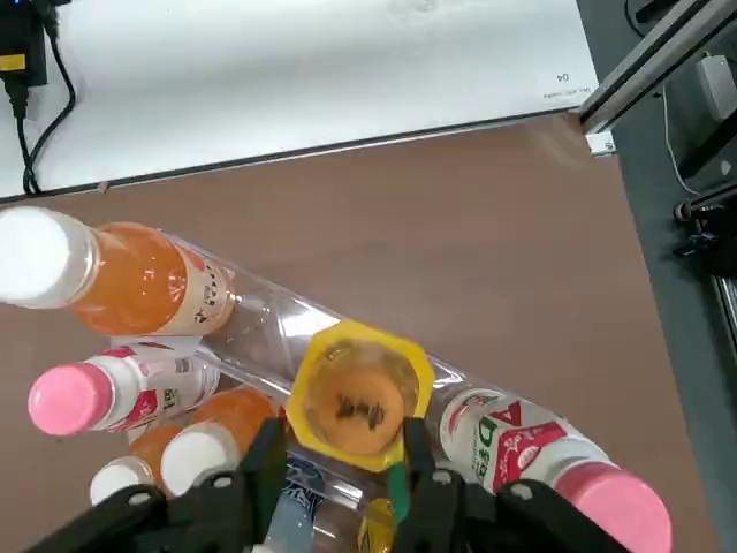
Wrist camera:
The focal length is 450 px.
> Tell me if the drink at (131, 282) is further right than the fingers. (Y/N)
N
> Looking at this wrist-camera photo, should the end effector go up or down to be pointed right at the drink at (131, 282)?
As shown by the wrist cam, the gripper reaches the drink at (131, 282) in aim by moving up.
